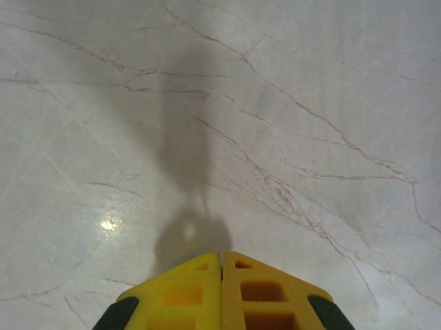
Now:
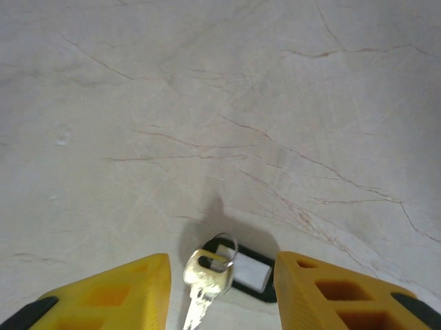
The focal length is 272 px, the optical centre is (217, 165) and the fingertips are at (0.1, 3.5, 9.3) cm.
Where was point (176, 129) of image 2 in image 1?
[82, 28]
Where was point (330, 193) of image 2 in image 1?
[326, 164]
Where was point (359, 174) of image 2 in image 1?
[372, 140]
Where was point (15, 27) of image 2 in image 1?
out of view
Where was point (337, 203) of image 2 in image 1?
[332, 179]
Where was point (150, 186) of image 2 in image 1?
[41, 132]
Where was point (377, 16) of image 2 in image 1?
out of view
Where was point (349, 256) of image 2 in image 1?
[330, 244]
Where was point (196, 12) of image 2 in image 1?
out of view
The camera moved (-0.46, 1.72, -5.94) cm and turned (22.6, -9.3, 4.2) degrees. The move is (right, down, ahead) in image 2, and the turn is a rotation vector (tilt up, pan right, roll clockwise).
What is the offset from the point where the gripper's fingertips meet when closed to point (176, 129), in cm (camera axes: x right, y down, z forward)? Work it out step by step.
In image 1: (82, 28)
Lens distortion: small
With the camera's turn undone = (82, 28) rotated by (-22.6, 9.3, -4.2) degrees = (139, 157)
Shift in x = 139 - 176 = -37 px
Pixels from centre = 139 - 217 = -78 px
Depth = (focal length × move right - pixels from centre × move ahead) / shift = (272 × (-0.46) - (-78) × (-5.94)) / (-37) = (-125.12 - 463.32) / (-37) = -588.44 / (-37) = 15.9 cm
Right of the camera = (x - centre x) × depth / focal length = (176 - 217) × 15.9 / 272 = -2.4 cm
Down from the camera = (y - centre y) × depth / focal length = (129 - 165) × 15.9 / 272 = -2.1 cm
Offset = (right, down, depth) - fingertips = (-2.4, -2.1, 15.9) - (0.1, 3.5, 9.3) = (-2.5, -5.6, 6.6) cm
Is that point where the fingertips would close? no
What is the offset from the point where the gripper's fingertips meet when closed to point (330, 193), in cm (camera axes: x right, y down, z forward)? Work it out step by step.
In image 1: (326, 164)
Lens distortion: small
With the camera's turn undone = (326, 164) rotated by (-22.6, 9.3, -4.2) degrees = (397, 271)
Shift in y = 271 - 193 = 78 px
Pixels from centre = 271 - 165 = 106 px
Depth = (focal length × move down - pixels from centre × move ahead) / shift = (272 × 1.72 - 106 × (-5.94)) / 78 = (467.84 - (-629.64)) / 78 = 1097.48 / 78 = 14.1 cm
Right of the camera = (x - centre x) × depth / focal length = (330 - 217) × 14.1 / 272 = 5.9 cm
Down from the camera = (y - centre y) × depth / focal length = (193 - 165) × 14.1 / 272 = 1.5 cm
Offset = (right, down, depth) - fingertips = (5.9, 1.5, 14.1) - (0.1, 3.5, 9.3) = (5.8, -2.0, 4.8) cm
Is that point where the fingertips would close? no
